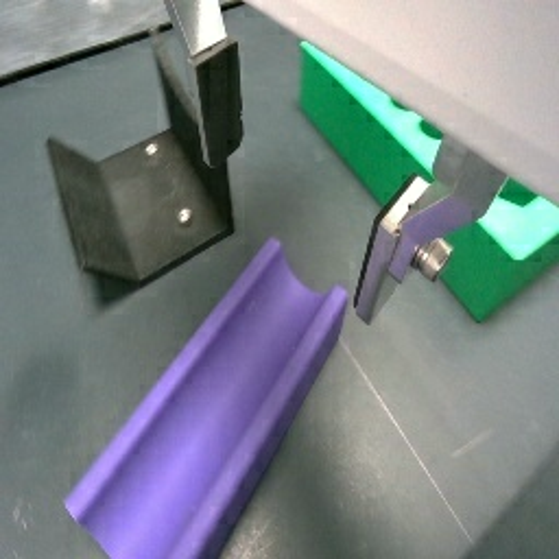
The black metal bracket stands 0.124 m high.
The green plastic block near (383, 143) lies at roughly 0.257 m from the camera.
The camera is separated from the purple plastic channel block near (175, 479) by 0.168 m.
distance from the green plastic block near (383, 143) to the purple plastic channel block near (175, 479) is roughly 0.220 m
